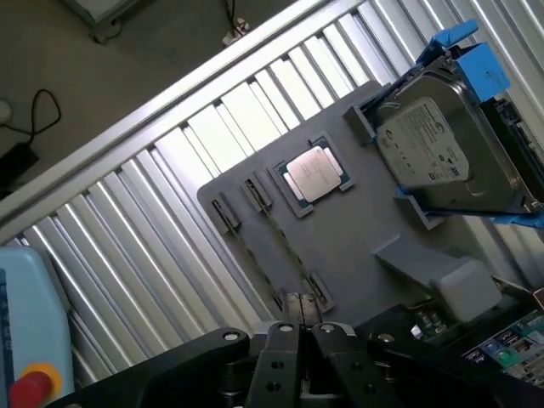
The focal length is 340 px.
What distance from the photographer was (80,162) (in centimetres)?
33.1

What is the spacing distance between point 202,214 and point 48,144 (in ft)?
3.74

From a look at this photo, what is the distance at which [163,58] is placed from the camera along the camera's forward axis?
3.795 ft

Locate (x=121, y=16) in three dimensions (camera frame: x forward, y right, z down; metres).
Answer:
(1.160, -0.526, -0.671)

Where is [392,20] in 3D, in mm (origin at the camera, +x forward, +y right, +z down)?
(326, 119, -184)

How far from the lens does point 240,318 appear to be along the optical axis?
33.7cm

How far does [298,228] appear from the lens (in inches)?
12.79

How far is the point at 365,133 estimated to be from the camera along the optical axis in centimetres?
29.3

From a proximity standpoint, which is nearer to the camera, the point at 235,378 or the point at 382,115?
the point at 235,378

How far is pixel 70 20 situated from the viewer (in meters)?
1.16

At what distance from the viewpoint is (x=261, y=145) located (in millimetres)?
330

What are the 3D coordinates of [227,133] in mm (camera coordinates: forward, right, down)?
(330, -43, -73)

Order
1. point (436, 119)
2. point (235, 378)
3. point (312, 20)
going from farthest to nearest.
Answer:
point (312, 20), point (436, 119), point (235, 378)

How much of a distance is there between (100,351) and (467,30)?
1.313 ft

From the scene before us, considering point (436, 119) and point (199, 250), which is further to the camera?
point (199, 250)

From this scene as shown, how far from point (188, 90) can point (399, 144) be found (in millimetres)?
205

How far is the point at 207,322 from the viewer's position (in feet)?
1.11

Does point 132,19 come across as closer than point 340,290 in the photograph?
No

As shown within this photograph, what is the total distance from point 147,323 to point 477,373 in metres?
0.32

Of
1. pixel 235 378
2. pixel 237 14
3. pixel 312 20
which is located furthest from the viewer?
pixel 237 14

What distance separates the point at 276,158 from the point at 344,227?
0.09m

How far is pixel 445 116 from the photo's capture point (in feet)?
0.65

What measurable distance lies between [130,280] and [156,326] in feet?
0.18
